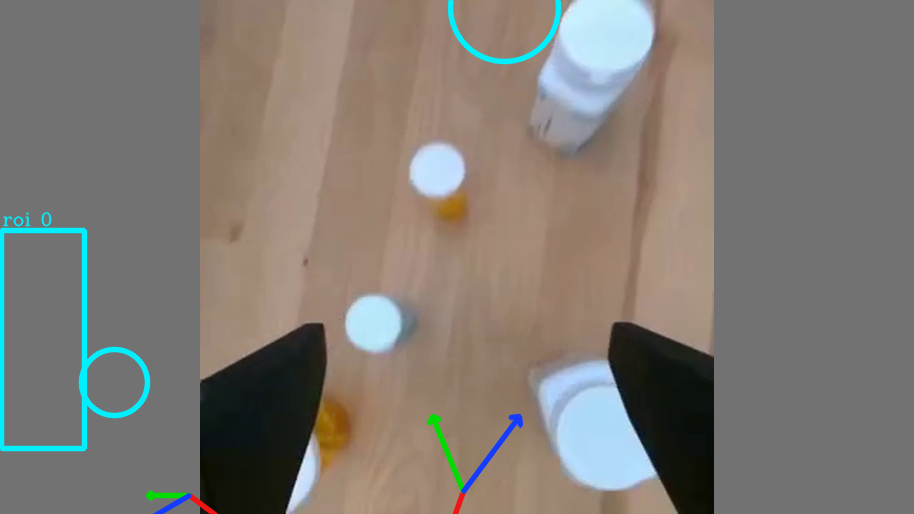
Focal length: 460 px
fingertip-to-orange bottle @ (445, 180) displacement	2 millimetres to the left, 17 millimetres up, 120 millimetres forward
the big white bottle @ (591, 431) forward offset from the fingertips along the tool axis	44 millimetres
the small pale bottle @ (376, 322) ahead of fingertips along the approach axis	92 millimetres
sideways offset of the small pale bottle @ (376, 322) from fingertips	33 millimetres to the left
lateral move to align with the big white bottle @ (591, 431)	52 millimetres to the right
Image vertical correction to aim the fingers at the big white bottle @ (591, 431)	down
